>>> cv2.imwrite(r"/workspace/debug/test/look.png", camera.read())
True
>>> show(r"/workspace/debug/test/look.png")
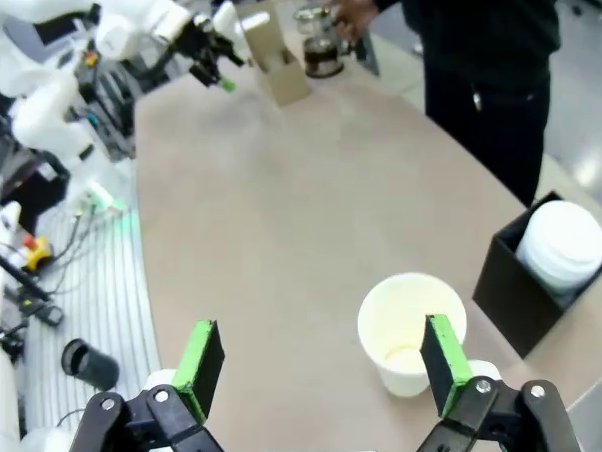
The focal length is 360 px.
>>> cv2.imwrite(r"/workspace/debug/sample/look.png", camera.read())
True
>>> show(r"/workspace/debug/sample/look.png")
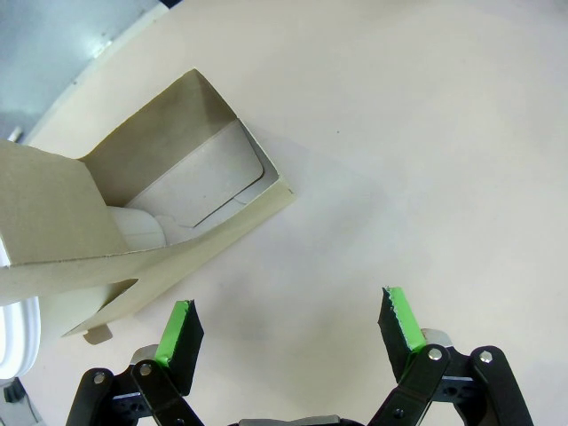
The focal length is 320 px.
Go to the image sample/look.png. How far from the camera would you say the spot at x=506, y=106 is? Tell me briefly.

Depth: 8.9 inches.

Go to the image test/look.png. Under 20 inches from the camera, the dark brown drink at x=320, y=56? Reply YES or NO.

NO

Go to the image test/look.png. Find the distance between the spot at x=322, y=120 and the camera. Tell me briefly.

Roughly 29.0 inches from the viewpoint.

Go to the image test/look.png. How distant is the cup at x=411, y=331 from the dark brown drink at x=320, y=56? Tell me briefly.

Approximately 26.7 inches.

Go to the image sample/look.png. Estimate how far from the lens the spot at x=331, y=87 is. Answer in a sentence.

It's about 9.8 inches away.

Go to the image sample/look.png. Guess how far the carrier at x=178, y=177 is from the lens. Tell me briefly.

Approximately 10.3 inches.

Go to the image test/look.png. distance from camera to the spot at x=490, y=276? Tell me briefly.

Close to 14.4 inches.

